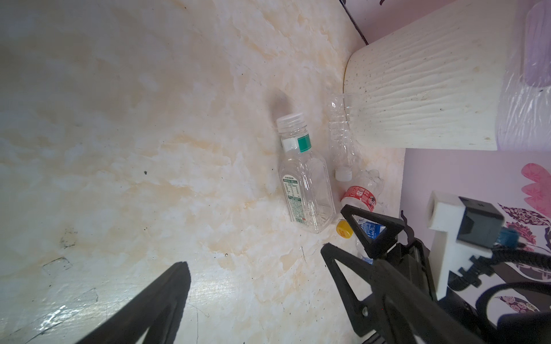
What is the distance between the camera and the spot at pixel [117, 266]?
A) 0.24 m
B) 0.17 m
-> B
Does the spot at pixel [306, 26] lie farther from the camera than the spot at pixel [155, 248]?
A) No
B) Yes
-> B
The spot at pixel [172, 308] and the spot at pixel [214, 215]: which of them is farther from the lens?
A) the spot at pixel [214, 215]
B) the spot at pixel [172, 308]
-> A
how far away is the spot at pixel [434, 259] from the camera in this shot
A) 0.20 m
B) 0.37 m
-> A
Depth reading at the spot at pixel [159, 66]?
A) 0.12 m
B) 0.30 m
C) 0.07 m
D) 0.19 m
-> D
